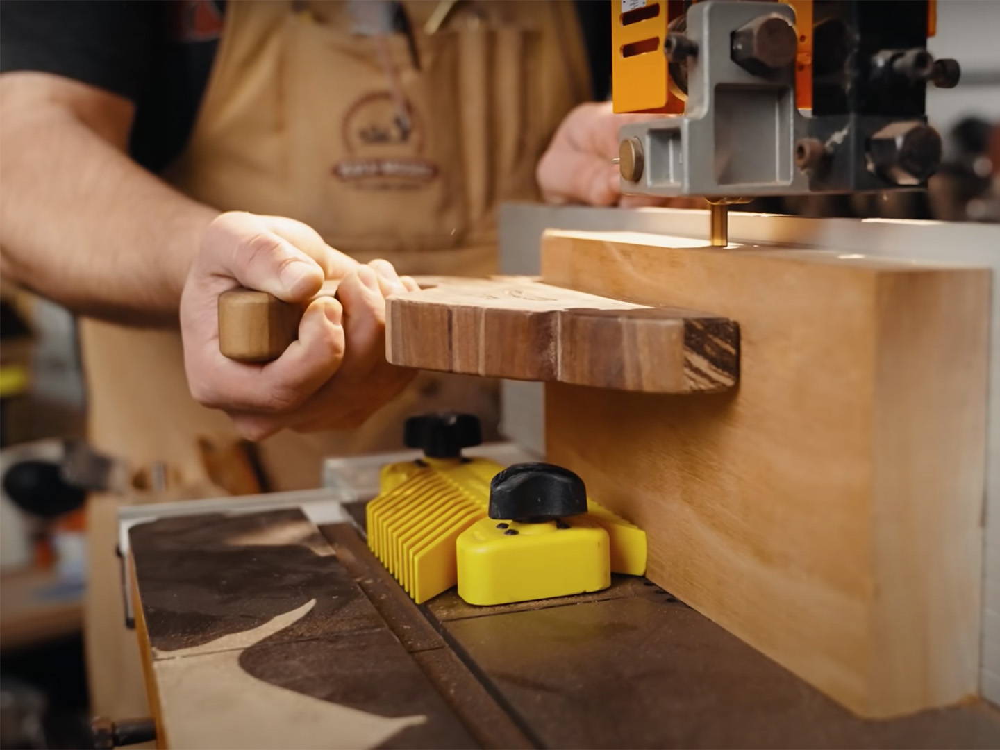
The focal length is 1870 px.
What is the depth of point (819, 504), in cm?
76.6
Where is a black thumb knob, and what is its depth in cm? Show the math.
Location: (536, 493)
Endpoints: (491, 494), (587, 492)
Apparent size = sqrt((587 - 491)^2 + (494 - 492)^2) = 96 px
True size: about 4.4 cm
Depth = focal length * true size / apparent size = 1870 * 4.4 / 96 = 85.7 cm
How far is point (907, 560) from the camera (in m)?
0.75
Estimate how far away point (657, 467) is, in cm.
88.9
